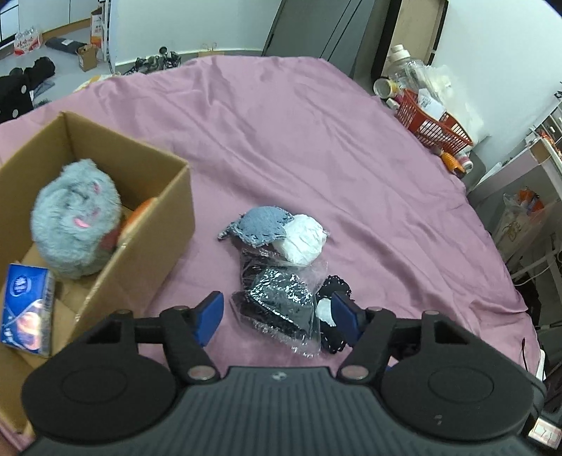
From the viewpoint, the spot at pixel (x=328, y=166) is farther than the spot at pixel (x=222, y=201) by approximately 7.0 cm.
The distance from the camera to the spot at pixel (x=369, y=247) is 27.0 cm.
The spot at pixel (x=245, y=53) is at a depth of 127.9 cm.
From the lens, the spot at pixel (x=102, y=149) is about 16.8 cm away.
